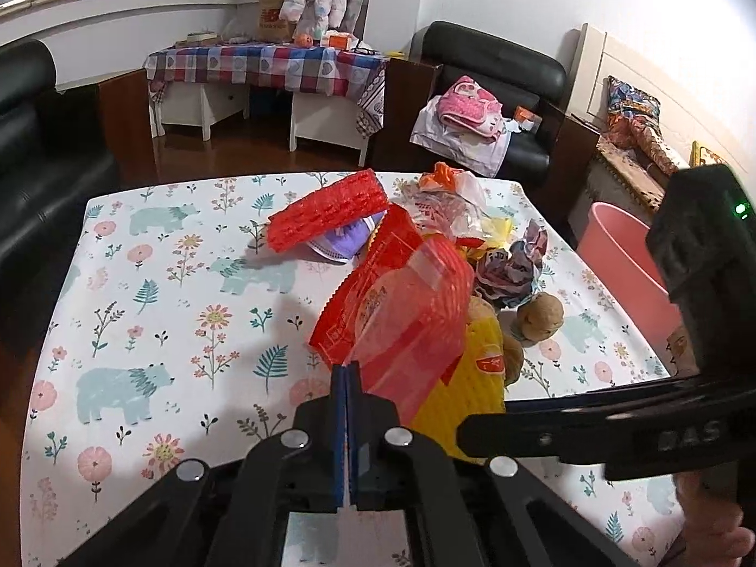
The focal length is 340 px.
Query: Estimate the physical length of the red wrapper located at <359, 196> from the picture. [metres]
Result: Approximately 0.090 metres.
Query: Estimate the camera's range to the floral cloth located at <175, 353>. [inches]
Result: Approximately 7.2 inches.
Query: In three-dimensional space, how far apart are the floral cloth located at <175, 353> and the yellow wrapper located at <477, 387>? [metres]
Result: Approximately 0.171 metres.
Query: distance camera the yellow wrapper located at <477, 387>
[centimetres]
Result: Approximately 15.1 centimetres.
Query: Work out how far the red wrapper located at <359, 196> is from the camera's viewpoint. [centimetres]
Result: Approximately 23.3 centimetres.
